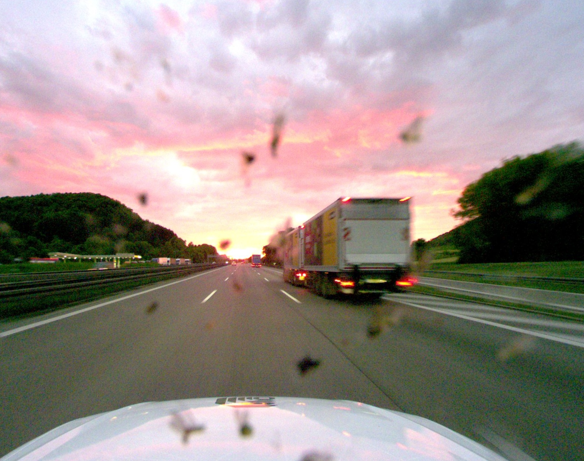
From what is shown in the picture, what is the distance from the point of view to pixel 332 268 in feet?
46.4

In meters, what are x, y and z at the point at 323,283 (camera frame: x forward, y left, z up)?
(15.95, -1.25, -2.31)

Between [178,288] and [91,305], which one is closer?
[91,305]

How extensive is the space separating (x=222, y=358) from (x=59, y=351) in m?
3.04

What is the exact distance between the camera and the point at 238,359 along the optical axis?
226 inches

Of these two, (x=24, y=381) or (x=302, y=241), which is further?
(x=302, y=241)

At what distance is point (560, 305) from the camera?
46.8 feet

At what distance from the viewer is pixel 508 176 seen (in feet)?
259

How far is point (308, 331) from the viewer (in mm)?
8110

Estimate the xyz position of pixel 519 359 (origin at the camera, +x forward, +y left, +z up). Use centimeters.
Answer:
(606, -344, -199)

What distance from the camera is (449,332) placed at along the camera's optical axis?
8.86 metres

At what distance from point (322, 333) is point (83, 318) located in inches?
277

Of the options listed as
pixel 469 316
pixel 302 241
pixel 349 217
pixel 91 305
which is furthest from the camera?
pixel 302 241

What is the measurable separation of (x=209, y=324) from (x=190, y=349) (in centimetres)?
265

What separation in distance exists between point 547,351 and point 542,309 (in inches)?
283

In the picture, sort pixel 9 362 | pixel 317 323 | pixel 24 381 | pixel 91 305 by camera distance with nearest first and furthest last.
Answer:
pixel 24 381 → pixel 9 362 → pixel 317 323 → pixel 91 305

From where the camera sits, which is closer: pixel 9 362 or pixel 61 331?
pixel 9 362

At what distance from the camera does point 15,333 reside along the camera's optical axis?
742 centimetres

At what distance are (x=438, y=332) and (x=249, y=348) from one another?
15.5 feet

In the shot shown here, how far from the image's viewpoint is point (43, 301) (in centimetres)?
1252

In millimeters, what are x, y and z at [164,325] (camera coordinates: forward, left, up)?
(8735, 3262, -2381)

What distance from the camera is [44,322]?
8.96 metres

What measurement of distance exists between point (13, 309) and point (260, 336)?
8.36m
